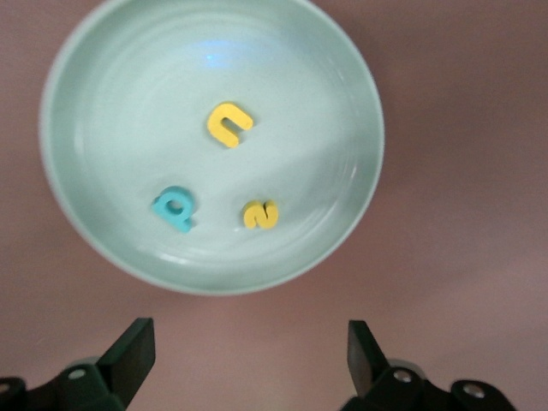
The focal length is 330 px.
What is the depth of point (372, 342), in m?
0.127
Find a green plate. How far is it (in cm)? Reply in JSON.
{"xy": [360, 95], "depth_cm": 19.6}
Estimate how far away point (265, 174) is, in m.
0.230
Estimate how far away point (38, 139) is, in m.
0.202
